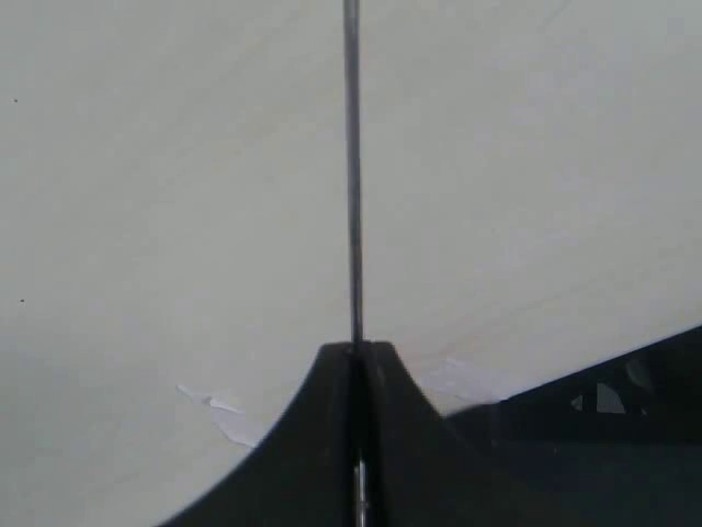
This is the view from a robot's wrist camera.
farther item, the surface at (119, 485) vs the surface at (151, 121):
The surface at (119, 485)
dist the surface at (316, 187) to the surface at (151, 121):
7.3 cm
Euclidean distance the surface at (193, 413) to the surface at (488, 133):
20.6 cm
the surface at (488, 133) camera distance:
20.4 cm
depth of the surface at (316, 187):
22.4 cm
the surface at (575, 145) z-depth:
20.1 cm
